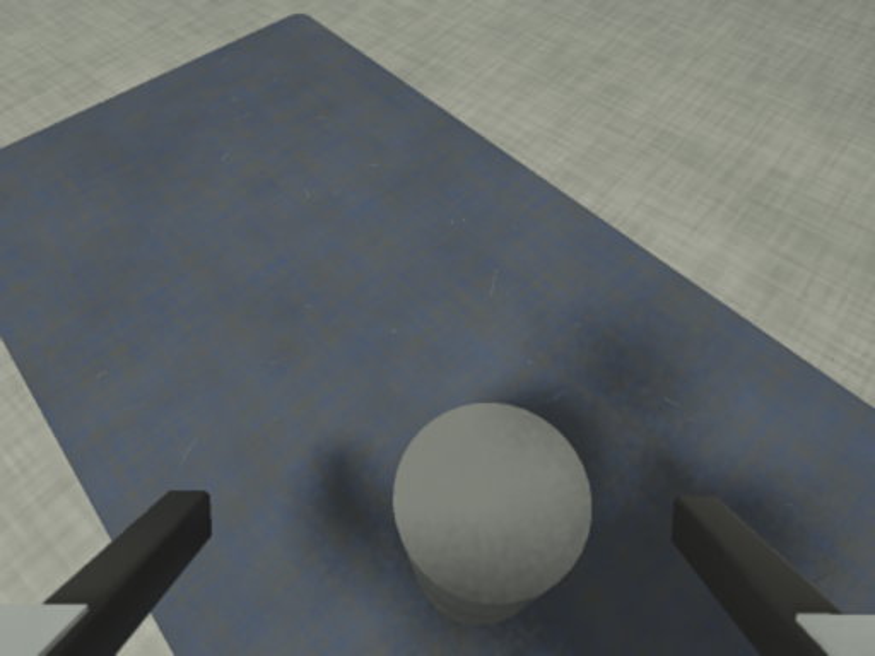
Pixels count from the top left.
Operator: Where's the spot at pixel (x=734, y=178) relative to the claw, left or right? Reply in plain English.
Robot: The answer is right.
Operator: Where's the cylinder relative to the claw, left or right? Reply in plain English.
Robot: The answer is right.
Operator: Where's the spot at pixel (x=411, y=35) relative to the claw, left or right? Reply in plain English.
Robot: The answer is left.
